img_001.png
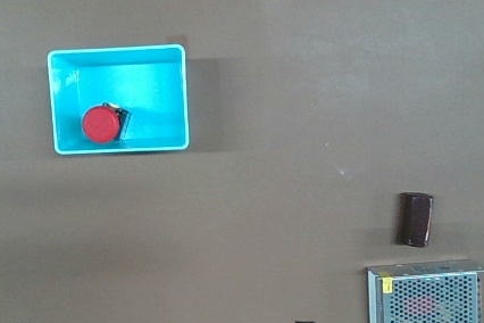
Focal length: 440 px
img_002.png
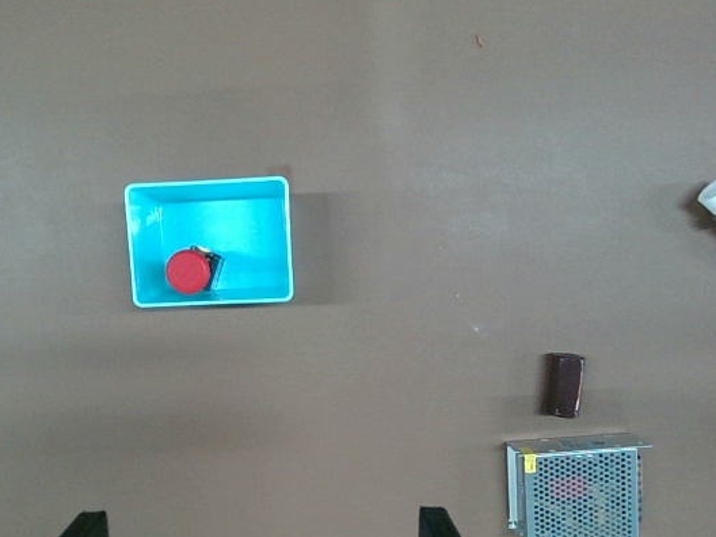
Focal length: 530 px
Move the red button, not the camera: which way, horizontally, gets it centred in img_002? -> Right.
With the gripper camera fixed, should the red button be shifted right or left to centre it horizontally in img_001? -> Right.
